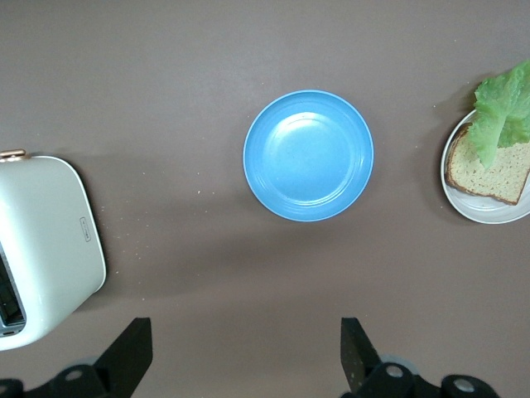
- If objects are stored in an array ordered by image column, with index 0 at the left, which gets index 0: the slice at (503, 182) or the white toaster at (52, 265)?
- the white toaster
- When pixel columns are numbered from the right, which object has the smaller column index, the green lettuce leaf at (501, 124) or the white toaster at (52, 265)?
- the green lettuce leaf
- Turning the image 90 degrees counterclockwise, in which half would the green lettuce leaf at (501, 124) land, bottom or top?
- top
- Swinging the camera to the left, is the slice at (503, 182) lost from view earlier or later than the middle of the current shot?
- earlier
